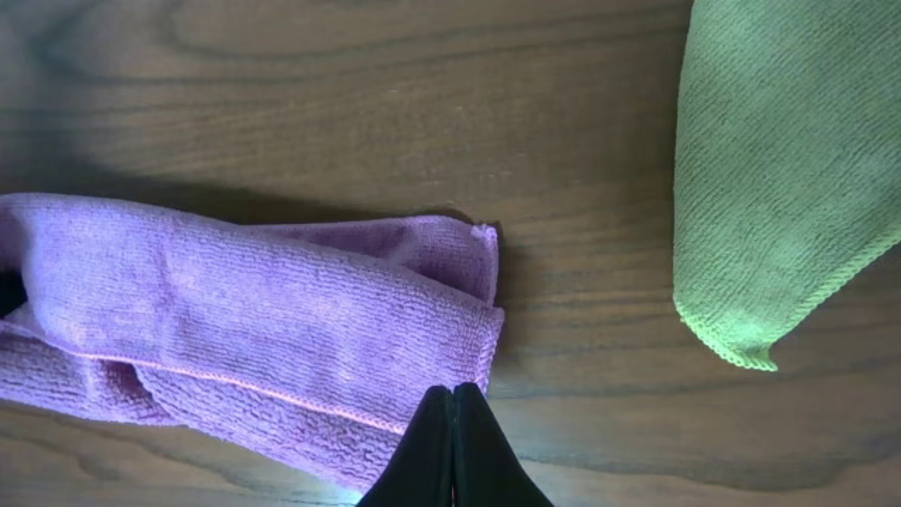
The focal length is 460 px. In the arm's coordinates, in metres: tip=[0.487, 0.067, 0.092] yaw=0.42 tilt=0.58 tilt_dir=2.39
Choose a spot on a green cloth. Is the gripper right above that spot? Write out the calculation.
Green cloth: pixel (790, 141)
Spot straight below the gripper: (507, 359)
Offset right in the image ≈ 0.101 m
Offset up in the image ≈ 0.079 m
Image right, in the arm's axes = (cos(yaw), sin(yaw)) = (cos(0.42), sin(0.42)) = (0.913, 0.408)
Image up, in the arm's axes = (-sin(yaw), cos(yaw)) = (-0.408, 0.913)
Move = offset right * image right + offset up * image up = 0.101 * (0.913, 0.408) + 0.079 * (-0.408, 0.913) = (0.060, 0.113) m
New position = tip + move = (0.487, 0.067) + (0.060, 0.113) = (0.547, 0.180) m
Length of the move = sqrt(0.060^2 + 0.113^2) = 0.128 m
Lined up (within 0.02 m)? 0.128 >= 0.02, so no
